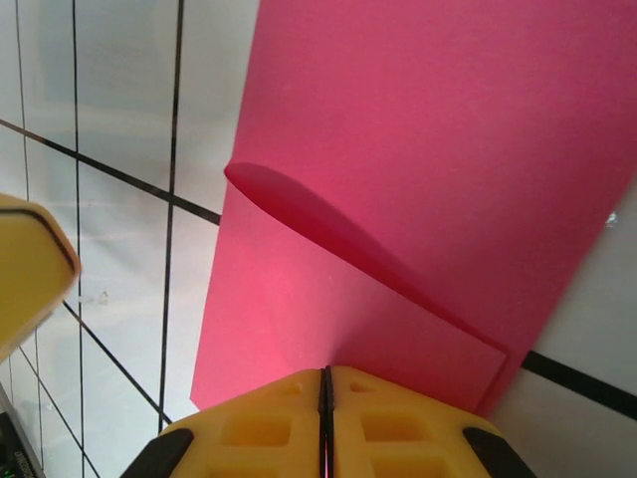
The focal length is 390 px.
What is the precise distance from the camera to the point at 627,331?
63 millimetres

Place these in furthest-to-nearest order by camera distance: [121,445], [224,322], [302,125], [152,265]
[121,445]
[152,265]
[224,322]
[302,125]

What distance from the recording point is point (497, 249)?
0.243 feet

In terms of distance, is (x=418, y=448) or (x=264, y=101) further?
(x=264, y=101)

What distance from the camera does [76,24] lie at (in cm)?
19.2

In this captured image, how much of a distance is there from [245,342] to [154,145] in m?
0.085

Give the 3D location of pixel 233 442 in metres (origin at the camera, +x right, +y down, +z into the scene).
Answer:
(-0.014, 0.034, 0.067)

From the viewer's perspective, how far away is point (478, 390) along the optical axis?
0.259 ft

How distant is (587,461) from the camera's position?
0.069 m

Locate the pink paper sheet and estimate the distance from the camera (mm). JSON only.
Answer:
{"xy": [429, 149], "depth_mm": 81}

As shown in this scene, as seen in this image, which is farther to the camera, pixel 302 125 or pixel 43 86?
pixel 43 86

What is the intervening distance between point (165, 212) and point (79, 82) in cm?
10.2

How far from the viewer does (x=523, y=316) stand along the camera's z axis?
7.3 centimetres

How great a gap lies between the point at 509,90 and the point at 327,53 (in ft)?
0.146

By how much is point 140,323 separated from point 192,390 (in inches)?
1.83

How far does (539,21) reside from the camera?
65 millimetres

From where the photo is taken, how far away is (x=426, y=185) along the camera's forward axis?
3.23 inches

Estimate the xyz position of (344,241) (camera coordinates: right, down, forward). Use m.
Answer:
(0.007, 0.000, 0.098)
